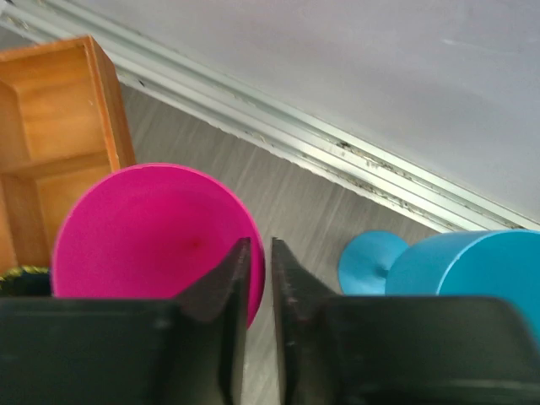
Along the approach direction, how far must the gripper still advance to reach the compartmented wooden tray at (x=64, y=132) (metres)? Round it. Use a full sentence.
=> In the gripper's forward direction, the gap from the tips to the compartmented wooden tray at (x=64, y=132) measures 0.15 m.
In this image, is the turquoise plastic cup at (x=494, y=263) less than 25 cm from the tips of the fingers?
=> Yes.
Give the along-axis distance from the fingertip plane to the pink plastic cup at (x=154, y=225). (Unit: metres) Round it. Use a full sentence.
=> Along the gripper's pointing direction, the pink plastic cup at (x=154, y=225) lies ahead of the fingertips by 0.02 m.
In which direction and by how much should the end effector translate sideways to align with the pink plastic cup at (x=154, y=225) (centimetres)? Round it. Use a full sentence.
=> Laterally, the pink plastic cup at (x=154, y=225) lies away from the gripper tips by 5 cm to the left.
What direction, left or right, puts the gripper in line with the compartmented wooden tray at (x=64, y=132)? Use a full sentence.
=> In this image, the compartmented wooden tray at (x=64, y=132) sits on the gripper's left.
